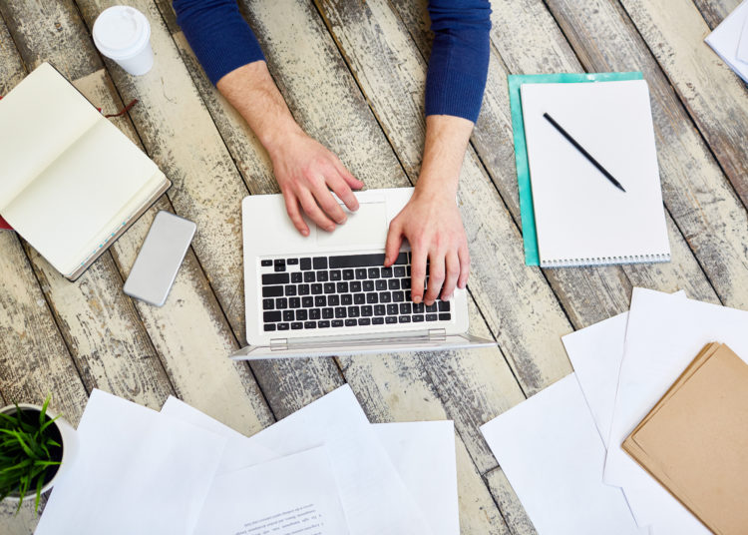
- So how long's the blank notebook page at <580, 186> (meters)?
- 0.280 m
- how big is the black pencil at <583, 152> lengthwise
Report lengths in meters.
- 0.176 m
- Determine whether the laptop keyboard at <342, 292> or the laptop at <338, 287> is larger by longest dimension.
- the laptop
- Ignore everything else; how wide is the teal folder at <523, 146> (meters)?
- 0.221 m
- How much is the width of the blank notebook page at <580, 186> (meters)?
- 0.195 m
